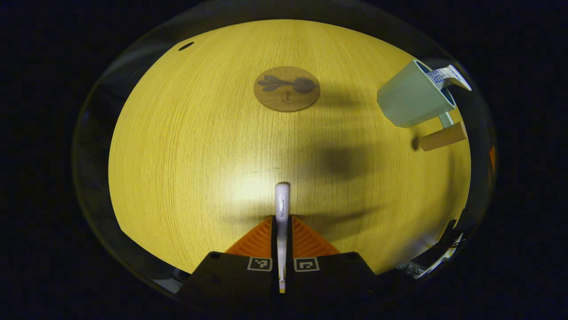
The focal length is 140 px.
front-most of the slim white toothbrush at column 282, row 209, the spot at pixel column 339, row 256:
The spot at pixel column 339, row 256.
the spot at pixel column 367, row 154 depth estimate:
14 cm.
greater camera distance (the wooden desktop at column 186, row 146, the spot at pixel column 311, row 257):
The wooden desktop at column 186, row 146.
measured depth of the round cork coaster at column 286, row 89:
14 cm.
est. distance the round cork coaster at column 286, row 89 to the spot at pixel column 286, row 117:
4 cm.
the spot at pixel column 361, row 74 vs the spot at pixel column 253, row 218 nearer:
The spot at pixel column 253, row 218.
